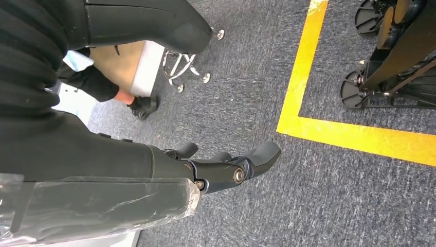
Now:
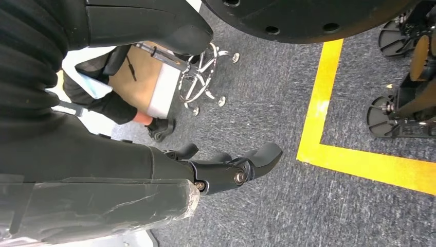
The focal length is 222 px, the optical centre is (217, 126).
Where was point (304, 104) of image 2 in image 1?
[285, 79]
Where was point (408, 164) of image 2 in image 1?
[373, 132]
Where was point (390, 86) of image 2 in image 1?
[362, 62]
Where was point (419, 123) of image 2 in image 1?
[384, 94]
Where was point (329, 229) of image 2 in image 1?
[303, 193]
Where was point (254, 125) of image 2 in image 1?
[238, 100]
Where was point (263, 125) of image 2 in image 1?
[246, 100]
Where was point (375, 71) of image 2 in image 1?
[350, 48]
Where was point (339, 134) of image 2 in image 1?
[315, 107]
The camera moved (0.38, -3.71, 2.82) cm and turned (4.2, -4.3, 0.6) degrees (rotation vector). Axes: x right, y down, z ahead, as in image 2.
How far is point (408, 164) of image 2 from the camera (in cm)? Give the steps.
In image 1: (373, 132)
Lens distortion: small
Without the rotation = (373, 132) rotated by (-4.2, 4.3, -0.6) degrees = (400, 147)
Shift in y = 147 - 164 = -17 px
Pixels from centre = 147 - 126 = 21 px
Depth = (focal length · move down - pixels from centre · move ahead) / shift = (222 · (-3.71) - 21 · 2.82) / (-17) = (-823.62 - 59.22) / (-17) = -882.84 / (-17) = 51.9 cm
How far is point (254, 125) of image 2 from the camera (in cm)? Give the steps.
In image 1: (238, 100)
Lens distortion: small
Without the rotation = (238, 100) rotated by (-4.2, 4.3, -0.6) degrees = (255, 116)
Shift in y = 116 - 125 = -9 px, too small to triangulate
Depth by eye ≈ 95.2 cm
